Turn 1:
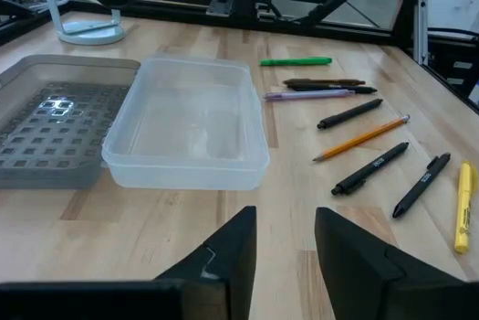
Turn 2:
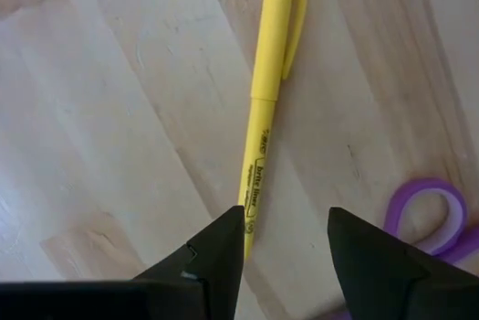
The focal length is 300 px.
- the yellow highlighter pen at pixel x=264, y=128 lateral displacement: 0.008 m to the left
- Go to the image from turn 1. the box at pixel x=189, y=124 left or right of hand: Left
